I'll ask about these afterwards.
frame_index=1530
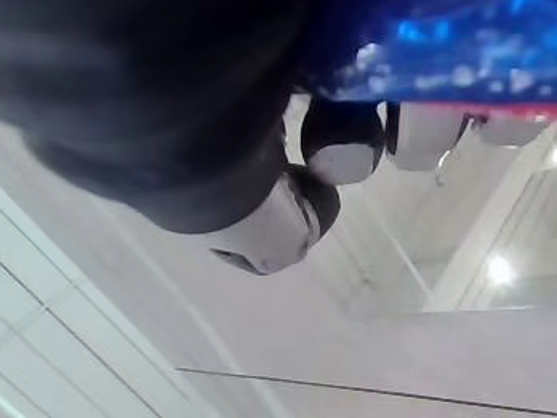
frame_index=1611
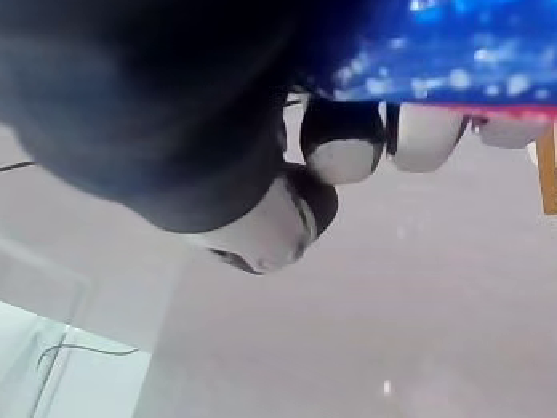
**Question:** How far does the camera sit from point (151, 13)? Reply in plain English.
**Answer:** Relative to the camera, point (151, 13) sits at a depth of 0.052 m.

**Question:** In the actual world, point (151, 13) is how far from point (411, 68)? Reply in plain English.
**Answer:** The estimated distance from point (411, 68) to point (151, 13) is 0.033 m.

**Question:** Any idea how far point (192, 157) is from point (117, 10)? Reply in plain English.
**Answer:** A string stretched from point (192, 157) to point (117, 10) would measure 0.028 m.

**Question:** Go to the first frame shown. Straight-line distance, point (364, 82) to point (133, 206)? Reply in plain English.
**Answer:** As the crow flies, point (364, 82) to point (133, 206) is 0.041 m.

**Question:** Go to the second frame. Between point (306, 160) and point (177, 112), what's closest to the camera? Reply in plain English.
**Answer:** Comparing point (306, 160) with point (177, 112), the nearer to the camera is point (177, 112).

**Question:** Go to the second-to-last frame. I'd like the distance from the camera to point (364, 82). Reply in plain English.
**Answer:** In camera coordinates, point (364, 82) has a depth of 0.066 m.

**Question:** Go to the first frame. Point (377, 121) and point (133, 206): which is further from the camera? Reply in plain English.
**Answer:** Of the two, point (377, 121) and point (133, 206), the farther is point (377, 121).

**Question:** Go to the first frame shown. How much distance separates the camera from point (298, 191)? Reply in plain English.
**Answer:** Seen from the camera, point (298, 191) lies at a depth of 0.109 m.

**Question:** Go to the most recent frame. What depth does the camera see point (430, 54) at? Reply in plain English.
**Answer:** As far as I can tell, point (430, 54) is 0.060 m from the camera.

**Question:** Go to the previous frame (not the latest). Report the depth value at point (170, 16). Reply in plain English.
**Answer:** From where the picture was taken, point (170, 16) is about 0.054 m away.

